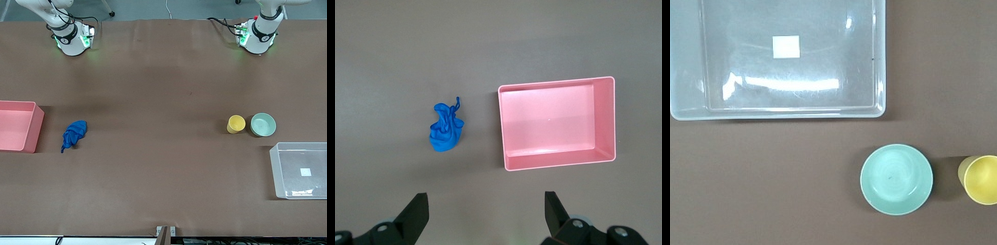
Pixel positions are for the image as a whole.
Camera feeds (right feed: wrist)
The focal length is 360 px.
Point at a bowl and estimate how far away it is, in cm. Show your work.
Position in the image: (895, 179)
Endpoints: (860, 179), (933, 179)
Size in pixels = 933 - 860 = 73 px
True size ≈ 12.2 cm
Depth = focal length × true size / size in pixels = 360 × 12.2 / 73 = 60.2 cm
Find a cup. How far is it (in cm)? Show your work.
Position in the image: (987, 179)
Endpoints: (986, 155), (986, 205)
Size in pixels = 205 - 155 = 50 px
True size ≈ 8.0 cm
Depth = focal length × true size / size in pixels = 360 × 8.0 / 50 = 57.6 cm
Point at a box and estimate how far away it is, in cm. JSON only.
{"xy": [774, 31], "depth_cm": 60.4}
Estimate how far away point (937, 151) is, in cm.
62.3
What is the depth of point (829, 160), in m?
0.630
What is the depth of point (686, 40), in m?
0.563
